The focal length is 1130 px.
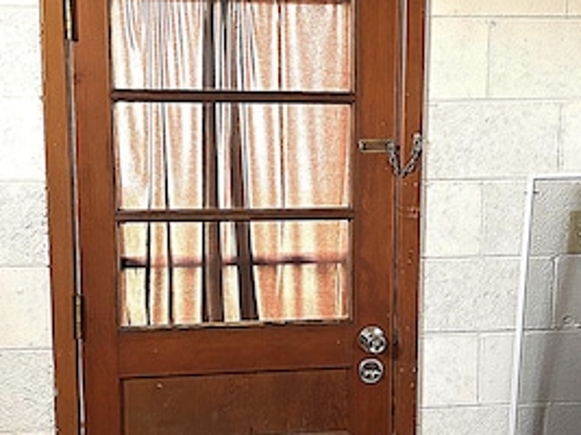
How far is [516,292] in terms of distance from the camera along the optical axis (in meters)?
3.05

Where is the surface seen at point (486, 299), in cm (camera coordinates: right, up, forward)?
(53, -22, 304)

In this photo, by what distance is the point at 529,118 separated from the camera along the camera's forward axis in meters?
3.00

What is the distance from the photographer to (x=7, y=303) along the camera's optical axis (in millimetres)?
2819

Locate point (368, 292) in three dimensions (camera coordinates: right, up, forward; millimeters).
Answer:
(208, -199, 2970)

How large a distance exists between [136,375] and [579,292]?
47.9 inches

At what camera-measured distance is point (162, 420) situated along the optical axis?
2931 millimetres

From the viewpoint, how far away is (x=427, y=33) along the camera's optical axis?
9.53 ft

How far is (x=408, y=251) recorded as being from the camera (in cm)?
297

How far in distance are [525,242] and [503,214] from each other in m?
0.10

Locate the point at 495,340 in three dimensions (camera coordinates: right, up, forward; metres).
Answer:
(0.56, -0.34, 3.06)

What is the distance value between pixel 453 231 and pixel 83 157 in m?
0.98

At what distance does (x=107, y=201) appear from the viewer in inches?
111

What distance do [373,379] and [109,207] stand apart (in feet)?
2.73

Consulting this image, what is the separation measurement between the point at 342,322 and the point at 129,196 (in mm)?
646

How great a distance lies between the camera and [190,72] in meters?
2.84

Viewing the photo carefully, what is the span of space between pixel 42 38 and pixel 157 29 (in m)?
0.28

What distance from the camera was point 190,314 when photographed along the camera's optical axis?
115 inches
